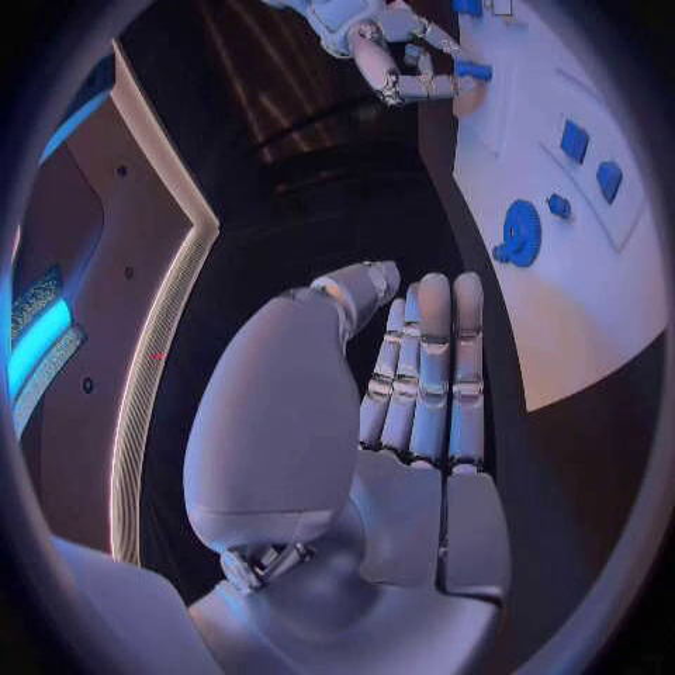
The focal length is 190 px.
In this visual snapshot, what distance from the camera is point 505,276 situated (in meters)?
0.196

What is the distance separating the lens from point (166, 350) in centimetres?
102.6

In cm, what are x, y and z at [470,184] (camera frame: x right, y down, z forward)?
(23.2, -21.9, 25.4)

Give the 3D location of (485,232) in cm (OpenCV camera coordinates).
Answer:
(22.9, -13.3, 23.3)

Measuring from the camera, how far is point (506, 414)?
0.215m

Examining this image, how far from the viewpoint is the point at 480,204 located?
0.767 feet

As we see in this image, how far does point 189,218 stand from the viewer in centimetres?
135.4

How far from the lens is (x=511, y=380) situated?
0.683ft

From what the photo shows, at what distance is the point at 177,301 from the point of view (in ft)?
3.767

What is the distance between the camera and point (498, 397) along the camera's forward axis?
243mm

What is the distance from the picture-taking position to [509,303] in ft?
0.634
